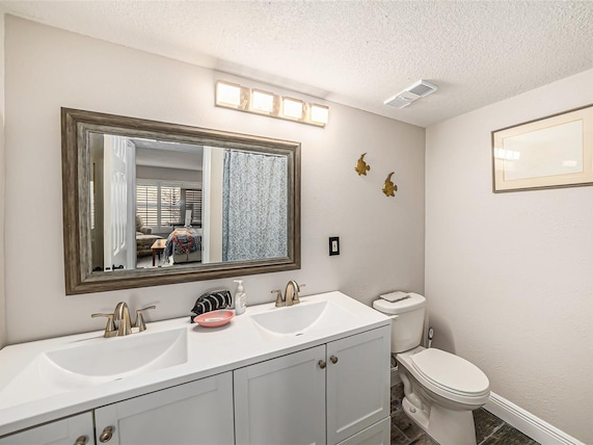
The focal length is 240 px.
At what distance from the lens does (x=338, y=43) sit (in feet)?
3.76

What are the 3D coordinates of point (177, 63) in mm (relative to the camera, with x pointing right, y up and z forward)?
(-630, 843, 1317)

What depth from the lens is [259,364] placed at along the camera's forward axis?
988 mm

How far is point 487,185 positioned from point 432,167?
0.49m

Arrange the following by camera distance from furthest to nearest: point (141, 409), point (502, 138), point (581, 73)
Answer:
point (502, 138), point (581, 73), point (141, 409)

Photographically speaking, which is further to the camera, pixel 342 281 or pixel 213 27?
pixel 342 281

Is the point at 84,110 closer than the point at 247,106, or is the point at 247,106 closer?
the point at 84,110

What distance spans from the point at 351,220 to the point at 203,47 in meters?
1.37

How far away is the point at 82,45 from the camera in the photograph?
3.79 ft

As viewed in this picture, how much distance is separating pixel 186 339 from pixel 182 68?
1388 mm

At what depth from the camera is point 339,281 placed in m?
1.77

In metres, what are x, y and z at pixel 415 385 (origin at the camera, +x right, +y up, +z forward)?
(0.86, -1.16, 1.67)

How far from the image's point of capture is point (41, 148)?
3.62ft

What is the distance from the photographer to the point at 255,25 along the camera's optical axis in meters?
1.07

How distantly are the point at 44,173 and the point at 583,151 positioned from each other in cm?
272

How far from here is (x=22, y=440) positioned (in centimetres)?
72

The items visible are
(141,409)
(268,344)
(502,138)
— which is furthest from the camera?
(502,138)

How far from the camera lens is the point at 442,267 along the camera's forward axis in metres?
2.03

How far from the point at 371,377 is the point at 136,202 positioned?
152 centimetres

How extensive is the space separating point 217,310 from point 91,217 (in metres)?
0.74

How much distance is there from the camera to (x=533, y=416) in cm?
147

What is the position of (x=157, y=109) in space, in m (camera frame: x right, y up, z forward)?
(-0.71, 0.58, 1.28)

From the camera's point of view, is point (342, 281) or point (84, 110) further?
point (342, 281)
